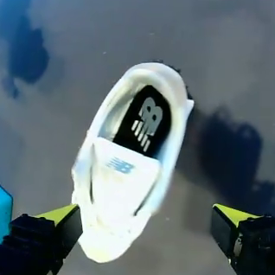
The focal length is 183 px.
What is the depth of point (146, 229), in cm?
27.1
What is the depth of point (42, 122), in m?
0.274
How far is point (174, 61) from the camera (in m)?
0.244
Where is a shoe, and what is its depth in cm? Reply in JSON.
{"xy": [131, 160], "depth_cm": 16.3}
